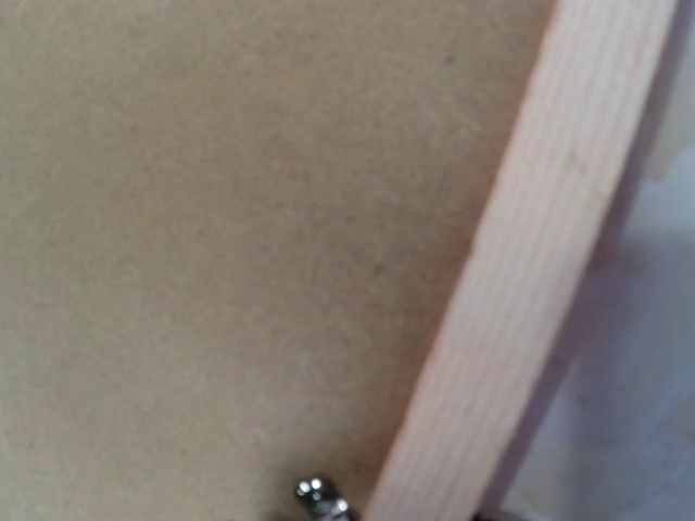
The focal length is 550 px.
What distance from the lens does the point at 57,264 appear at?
126 millimetres

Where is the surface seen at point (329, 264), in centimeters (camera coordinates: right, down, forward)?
(-0.2, 0.1, 10.5)

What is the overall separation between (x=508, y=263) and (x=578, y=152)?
0.070 feet

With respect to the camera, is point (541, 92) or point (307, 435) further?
point (307, 435)

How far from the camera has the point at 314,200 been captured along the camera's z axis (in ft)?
0.344

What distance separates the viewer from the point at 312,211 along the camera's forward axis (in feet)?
0.345

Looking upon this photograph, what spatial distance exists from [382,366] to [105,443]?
74 millimetres

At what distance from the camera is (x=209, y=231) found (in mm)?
112

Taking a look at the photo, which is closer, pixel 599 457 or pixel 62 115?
pixel 599 457

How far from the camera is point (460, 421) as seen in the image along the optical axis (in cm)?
9.3

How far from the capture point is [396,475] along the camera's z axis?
0.097 m

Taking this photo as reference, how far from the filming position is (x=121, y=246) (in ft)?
0.393

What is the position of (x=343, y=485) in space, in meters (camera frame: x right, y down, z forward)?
(0.000, 0.045, 0.106)

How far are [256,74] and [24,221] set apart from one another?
72 mm

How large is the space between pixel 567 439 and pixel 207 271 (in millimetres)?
77

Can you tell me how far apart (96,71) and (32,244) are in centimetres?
4.6

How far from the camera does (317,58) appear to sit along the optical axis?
10.2 centimetres

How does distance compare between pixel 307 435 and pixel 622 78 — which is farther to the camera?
pixel 307 435

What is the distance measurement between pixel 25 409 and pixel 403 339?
0.343 ft

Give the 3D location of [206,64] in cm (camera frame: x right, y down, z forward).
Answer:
(-2.8, -4.1, 11.0)

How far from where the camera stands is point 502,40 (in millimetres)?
90
